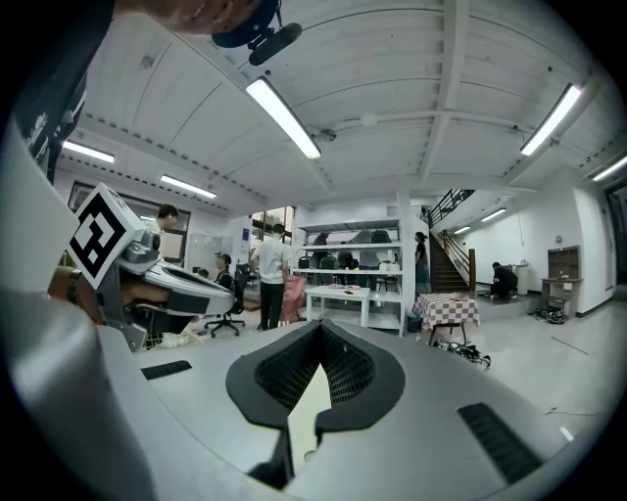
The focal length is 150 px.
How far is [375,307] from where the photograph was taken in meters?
2.845

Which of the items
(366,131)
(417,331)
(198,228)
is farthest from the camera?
(198,228)

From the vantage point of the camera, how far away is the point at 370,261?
9.334 ft

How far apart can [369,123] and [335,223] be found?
1560 millimetres

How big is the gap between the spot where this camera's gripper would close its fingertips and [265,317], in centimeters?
230.4

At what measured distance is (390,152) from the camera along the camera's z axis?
76.40 inches

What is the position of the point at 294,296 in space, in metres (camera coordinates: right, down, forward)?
(-0.439, 0.742, 2.318)

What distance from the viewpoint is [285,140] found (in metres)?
1.606

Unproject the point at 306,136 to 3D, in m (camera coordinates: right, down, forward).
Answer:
(-0.169, -1.254, 1.385)

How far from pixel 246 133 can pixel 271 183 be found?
1429mm

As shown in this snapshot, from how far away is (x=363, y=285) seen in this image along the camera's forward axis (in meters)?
2.937

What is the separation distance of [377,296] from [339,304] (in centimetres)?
113.8

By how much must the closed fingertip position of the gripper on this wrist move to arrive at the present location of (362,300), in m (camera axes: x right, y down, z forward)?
(0.499, 0.548, 1.565)

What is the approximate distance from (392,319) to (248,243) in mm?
5262

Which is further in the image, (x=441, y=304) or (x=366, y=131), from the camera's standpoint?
(x=366, y=131)

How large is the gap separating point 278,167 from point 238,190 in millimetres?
1250

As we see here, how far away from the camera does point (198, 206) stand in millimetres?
3640

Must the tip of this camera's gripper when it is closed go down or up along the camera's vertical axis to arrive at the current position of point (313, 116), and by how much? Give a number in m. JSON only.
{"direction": "up", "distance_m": 1.670}

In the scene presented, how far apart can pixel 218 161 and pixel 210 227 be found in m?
2.727

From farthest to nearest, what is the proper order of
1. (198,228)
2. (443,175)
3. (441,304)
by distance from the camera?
(198,228), (443,175), (441,304)

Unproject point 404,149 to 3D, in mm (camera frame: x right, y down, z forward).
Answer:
(1257, -1544, 1821)

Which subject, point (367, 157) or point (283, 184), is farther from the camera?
point (283, 184)

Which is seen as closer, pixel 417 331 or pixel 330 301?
pixel 417 331

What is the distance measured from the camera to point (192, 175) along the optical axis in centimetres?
228.0

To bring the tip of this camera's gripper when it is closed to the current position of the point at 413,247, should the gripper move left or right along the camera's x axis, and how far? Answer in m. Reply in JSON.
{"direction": "right", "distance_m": 1.528}

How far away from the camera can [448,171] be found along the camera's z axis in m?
2.076

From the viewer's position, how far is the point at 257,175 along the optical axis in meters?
2.688
